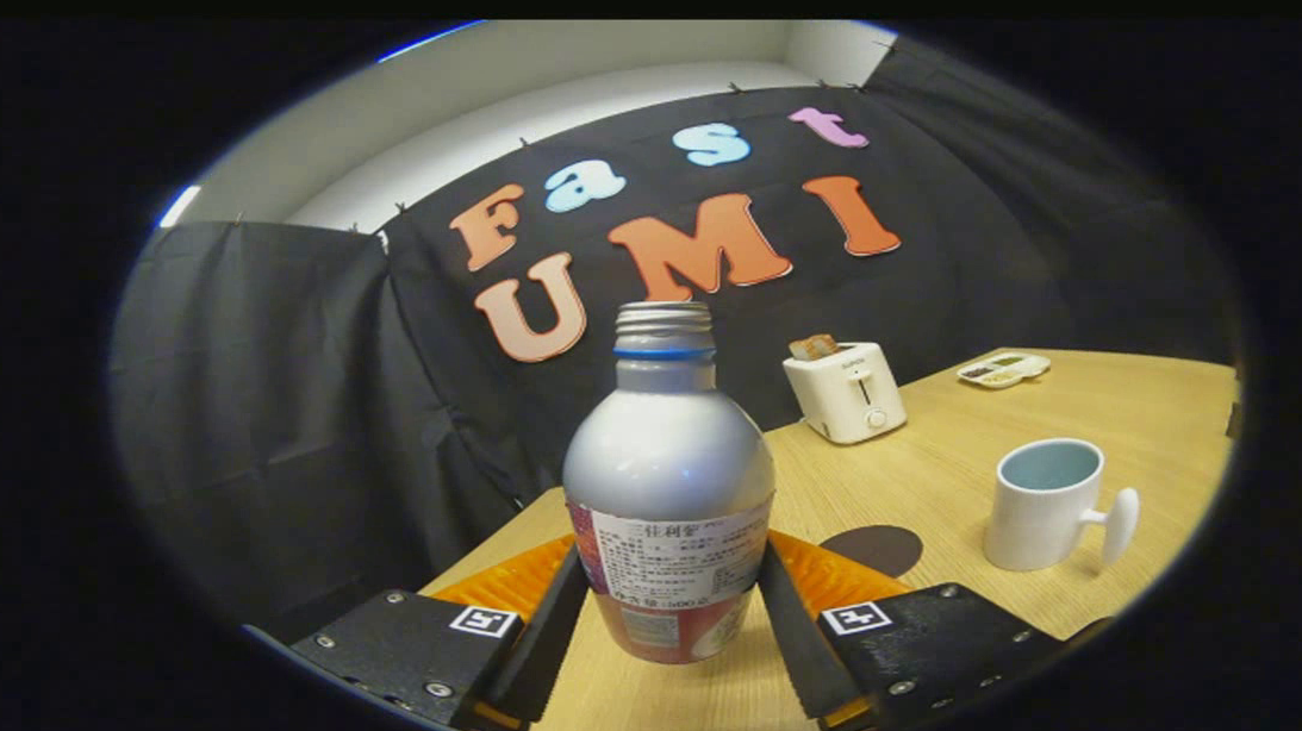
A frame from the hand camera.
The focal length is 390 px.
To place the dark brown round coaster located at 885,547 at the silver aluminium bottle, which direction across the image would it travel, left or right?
left
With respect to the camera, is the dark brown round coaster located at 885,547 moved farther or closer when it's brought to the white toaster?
farther
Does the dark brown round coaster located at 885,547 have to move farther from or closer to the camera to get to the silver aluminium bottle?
closer
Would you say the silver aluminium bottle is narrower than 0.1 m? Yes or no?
yes
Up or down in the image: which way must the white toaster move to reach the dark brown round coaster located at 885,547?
down
